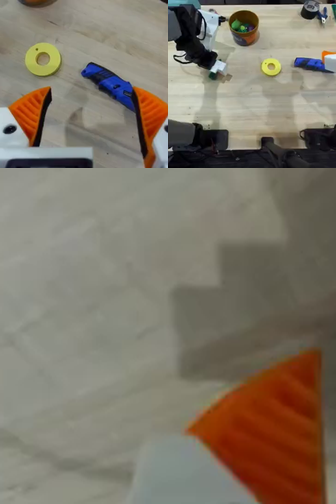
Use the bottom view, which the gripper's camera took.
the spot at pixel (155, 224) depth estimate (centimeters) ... 20
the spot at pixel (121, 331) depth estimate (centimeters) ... 22
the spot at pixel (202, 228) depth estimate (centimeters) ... 20
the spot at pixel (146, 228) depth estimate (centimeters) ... 20
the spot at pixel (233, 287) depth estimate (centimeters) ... 20
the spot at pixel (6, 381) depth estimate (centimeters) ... 23
